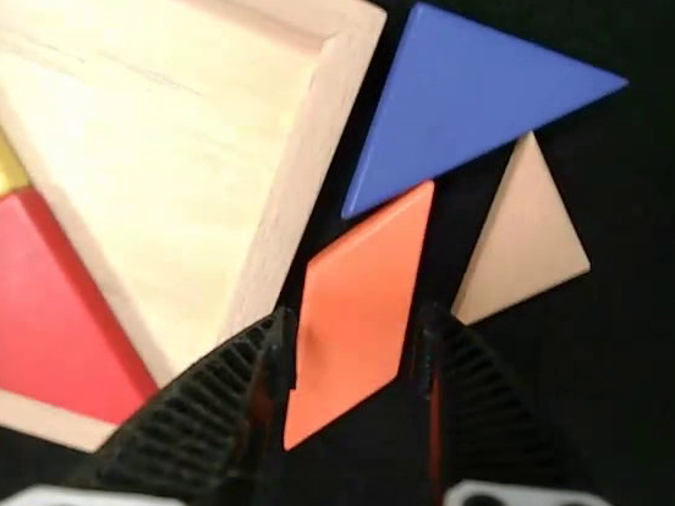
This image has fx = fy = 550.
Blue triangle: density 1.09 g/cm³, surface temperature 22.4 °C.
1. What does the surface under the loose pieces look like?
It is a plain black surface.
2. Based on this photo, what's the distance between the orange parallelogram at pixel 357,275 and the tan triangle at pixel 522,232? (Unit: mm) Just the number.
40
3. I want to know how far pixel 662,249 is from the dark blue triangle at pixel 461,92. (Unit: mm) Just the number.
67
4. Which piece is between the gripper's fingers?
The orange parallelogram
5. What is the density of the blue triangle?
The blue triangle's density is 1.09 g/cm³.
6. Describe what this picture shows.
A gripper is around an orange parallelogram, with a blue triangle and a small tan triangle nearby and a wooden tray holding red and yellow pieces to the left.
7. Has the orange parallelogram at pixel 357,275 got more than 70 millimetres of space between it and the camera?
yep
